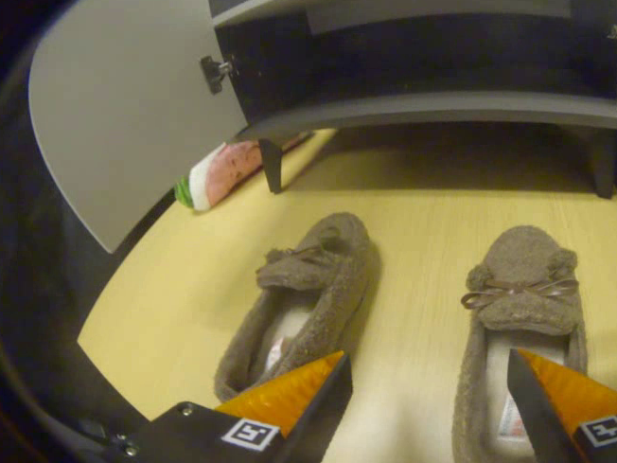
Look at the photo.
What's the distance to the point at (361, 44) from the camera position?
That's 45.6 cm.
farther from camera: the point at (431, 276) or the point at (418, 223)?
The farther one is the point at (418, 223).
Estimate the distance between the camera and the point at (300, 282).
About 20.7 cm from the camera.
